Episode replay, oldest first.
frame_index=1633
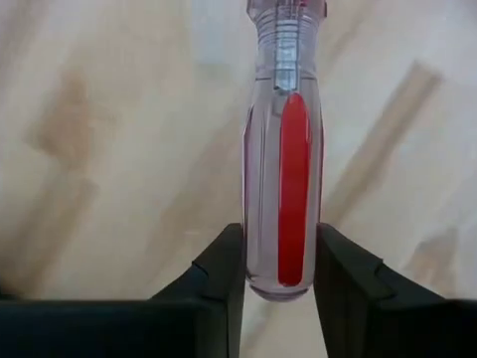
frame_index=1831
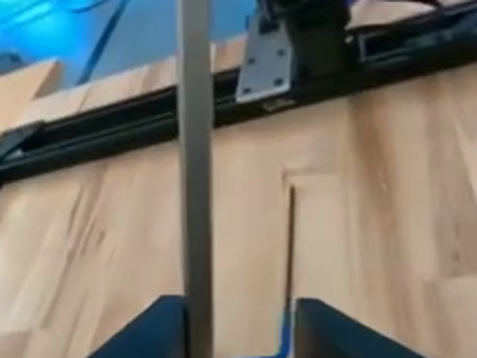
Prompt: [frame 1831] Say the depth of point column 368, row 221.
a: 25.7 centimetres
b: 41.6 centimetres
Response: b

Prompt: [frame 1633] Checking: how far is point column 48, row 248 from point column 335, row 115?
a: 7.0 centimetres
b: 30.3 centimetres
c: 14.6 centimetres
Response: c

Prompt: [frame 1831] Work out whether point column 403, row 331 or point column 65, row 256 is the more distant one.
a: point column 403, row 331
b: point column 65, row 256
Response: b

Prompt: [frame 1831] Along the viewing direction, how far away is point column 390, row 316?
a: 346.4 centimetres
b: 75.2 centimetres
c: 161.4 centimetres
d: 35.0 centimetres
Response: d

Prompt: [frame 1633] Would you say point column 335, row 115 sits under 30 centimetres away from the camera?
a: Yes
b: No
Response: a

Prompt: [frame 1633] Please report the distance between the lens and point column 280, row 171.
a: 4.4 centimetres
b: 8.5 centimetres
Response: b

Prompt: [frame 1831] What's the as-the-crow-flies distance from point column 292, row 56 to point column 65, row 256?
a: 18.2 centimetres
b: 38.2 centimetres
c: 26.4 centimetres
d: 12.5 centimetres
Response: c

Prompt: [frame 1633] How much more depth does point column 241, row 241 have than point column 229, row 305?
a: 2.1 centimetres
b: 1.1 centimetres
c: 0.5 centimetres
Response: a

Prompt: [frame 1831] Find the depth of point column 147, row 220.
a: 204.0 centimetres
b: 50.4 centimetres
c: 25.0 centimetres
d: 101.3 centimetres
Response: b

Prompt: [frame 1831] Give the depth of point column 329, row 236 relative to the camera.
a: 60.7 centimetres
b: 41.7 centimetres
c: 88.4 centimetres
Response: b

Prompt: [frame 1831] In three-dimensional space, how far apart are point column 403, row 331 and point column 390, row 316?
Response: 1.3 centimetres.

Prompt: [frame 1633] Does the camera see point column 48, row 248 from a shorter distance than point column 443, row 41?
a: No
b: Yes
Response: a

